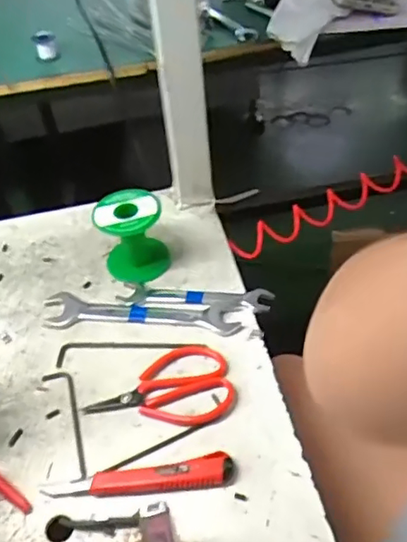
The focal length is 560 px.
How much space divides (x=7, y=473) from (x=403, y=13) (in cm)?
65.8

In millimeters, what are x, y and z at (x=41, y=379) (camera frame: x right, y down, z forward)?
(-151, 101, 519)

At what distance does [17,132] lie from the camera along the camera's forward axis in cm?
182.7

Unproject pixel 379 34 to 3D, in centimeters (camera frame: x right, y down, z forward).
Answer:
(21.1, -28.3, 69.0)

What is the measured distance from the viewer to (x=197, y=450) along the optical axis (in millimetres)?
453

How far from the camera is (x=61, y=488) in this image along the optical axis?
0.44 m

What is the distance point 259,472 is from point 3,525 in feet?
0.67

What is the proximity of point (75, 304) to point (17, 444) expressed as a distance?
15.3 cm

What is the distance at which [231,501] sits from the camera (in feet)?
1.40

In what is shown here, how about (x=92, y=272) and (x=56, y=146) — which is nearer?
(x=92, y=272)

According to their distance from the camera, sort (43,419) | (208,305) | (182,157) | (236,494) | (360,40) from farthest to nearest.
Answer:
(360,40) → (182,157) → (208,305) → (43,419) → (236,494)

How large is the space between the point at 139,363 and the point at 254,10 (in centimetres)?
45.3

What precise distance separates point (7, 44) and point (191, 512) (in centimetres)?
65.9

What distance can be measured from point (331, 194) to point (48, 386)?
98.4 centimetres

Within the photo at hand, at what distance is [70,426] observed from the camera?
484 mm

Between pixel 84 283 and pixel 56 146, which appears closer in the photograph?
pixel 84 283

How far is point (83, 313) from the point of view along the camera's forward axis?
1.853ft

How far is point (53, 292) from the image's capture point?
58.9cm

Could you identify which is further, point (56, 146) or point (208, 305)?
point (56, 146)

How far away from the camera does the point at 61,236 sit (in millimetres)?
663

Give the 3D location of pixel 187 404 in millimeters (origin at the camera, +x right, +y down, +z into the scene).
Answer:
(-14, 116, 485)

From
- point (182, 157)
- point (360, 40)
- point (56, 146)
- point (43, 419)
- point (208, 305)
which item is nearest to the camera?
point (43, 419)

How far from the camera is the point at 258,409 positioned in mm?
485
